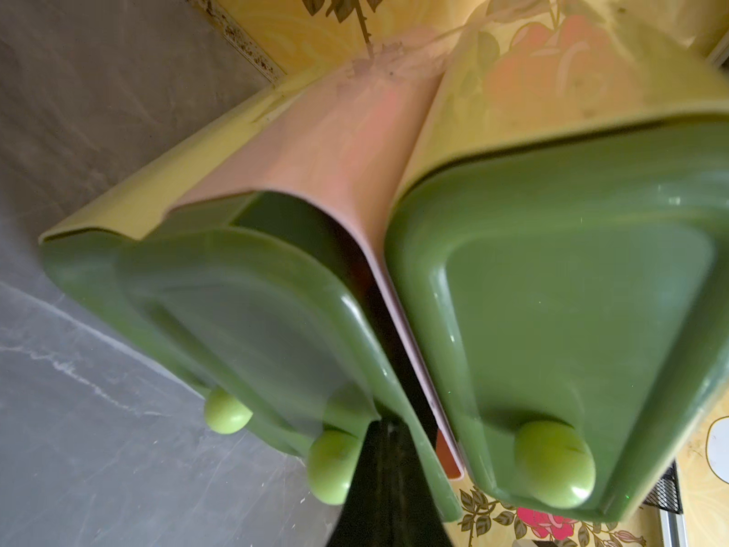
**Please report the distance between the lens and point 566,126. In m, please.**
0.054 meters from the camera.

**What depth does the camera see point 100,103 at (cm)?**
It's roughly 15.7 centimeters from the lens.

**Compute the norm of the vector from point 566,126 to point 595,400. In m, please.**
Straight line: 0.071 meters.

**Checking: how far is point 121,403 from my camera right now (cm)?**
16.0 centimeters from the camera.

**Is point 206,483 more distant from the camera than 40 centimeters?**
no

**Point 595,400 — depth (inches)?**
I'd say 3.3 inches.

